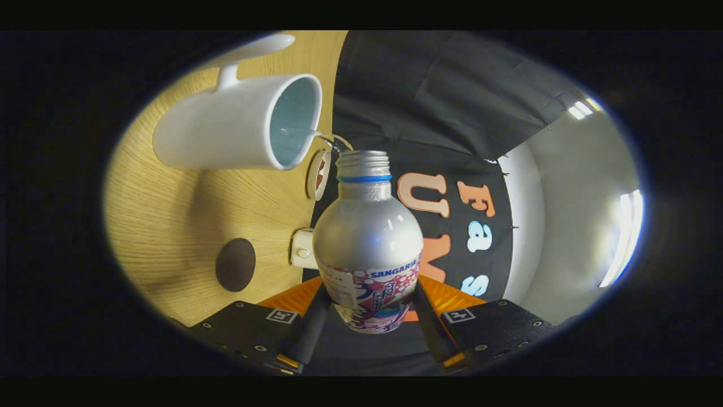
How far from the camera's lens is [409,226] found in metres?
0.098

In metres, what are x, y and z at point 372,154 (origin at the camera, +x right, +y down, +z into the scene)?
(0.003, -0.033, 0.091)

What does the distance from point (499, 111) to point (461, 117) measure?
245mm

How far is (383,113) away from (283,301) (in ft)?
3.242

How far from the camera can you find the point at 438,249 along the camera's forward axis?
0.849 meters

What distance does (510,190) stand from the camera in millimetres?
1369

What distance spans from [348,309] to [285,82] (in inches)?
6.28

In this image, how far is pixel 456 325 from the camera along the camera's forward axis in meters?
0.062

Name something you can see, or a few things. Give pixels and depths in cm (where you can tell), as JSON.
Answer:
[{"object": "pale wood-grain counter", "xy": [169, 225]}, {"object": "pale wall", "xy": [570, 215]}, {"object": "small white block", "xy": [303, 248]}, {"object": "cup", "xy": [237, 127], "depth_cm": 6.7}, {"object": "dark coaster", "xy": [235, 264]}, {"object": "little round white disc", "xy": [318, 174]}]

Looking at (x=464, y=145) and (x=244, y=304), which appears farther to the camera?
(x=464, y=145)

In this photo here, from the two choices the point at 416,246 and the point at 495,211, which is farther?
the point at 495,211

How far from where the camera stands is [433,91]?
0.657 metres

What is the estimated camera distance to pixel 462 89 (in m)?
0.602

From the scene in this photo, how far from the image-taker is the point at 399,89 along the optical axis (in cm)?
66.9

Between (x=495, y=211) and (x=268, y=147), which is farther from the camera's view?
(x=495, y=211)

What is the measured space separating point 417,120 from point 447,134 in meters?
0.217

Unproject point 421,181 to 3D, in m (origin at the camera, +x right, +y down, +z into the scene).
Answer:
(0.288, -0.176, 0.931)

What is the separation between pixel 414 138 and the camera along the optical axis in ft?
3.285
